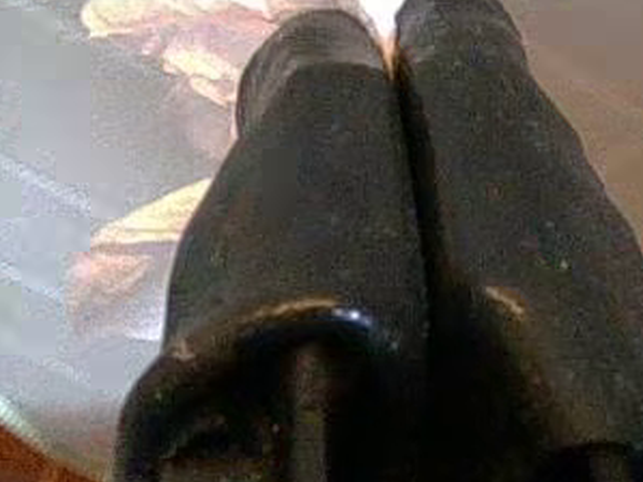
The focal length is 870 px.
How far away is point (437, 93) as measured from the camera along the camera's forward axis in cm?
7.1

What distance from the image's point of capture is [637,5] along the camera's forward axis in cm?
21.7

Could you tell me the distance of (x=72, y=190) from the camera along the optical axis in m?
0.375

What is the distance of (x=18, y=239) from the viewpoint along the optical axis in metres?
0.431

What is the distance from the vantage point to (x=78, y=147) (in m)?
0.346

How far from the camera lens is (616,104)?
0.809ft

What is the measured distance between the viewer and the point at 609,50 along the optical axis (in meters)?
0.231

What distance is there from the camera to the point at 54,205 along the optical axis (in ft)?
1.282

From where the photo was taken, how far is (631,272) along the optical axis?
0.211ft
